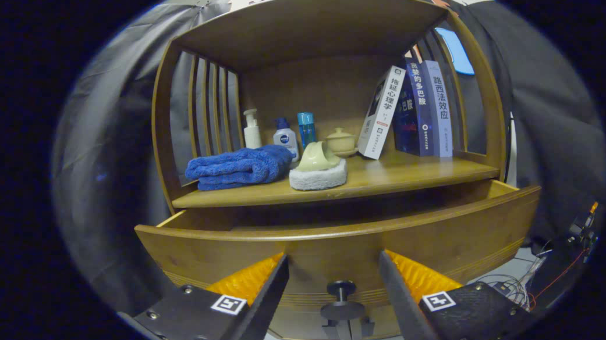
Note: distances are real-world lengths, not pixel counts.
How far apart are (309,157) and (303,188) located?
4.6cm

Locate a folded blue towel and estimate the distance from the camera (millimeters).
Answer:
[234,167], 293 millimeters

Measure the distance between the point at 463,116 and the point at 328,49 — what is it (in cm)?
42.0

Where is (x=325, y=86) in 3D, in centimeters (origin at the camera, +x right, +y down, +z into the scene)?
(5.9, -29.3, 53.0)

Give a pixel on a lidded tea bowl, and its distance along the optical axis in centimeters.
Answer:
(341, 141), 44.4 centimeters

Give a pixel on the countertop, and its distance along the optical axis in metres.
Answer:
[412,173], 0.236 metres

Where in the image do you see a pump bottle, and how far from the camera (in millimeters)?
(252,129), 520 millimeters

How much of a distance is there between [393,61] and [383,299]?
67.9 centimetres

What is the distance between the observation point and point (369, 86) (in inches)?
19.89

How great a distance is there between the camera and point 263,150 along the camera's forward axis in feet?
1.019

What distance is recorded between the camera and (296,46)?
41.9 centimetres

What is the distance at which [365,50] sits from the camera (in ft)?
1.475

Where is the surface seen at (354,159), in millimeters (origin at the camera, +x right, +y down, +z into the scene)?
(117, -29, 425)

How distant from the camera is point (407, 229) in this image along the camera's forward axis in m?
0.124

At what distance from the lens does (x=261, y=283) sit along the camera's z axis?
95 millimetres

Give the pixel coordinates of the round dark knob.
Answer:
[341, 301]

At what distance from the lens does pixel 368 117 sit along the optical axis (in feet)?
1.527

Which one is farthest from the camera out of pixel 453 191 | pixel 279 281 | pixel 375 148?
pixel 375 148

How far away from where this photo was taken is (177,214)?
0.866ft

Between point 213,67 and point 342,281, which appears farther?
point 213,67

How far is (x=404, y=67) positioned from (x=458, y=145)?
0.759ft

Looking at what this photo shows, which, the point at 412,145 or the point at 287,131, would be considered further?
the point at 287,131
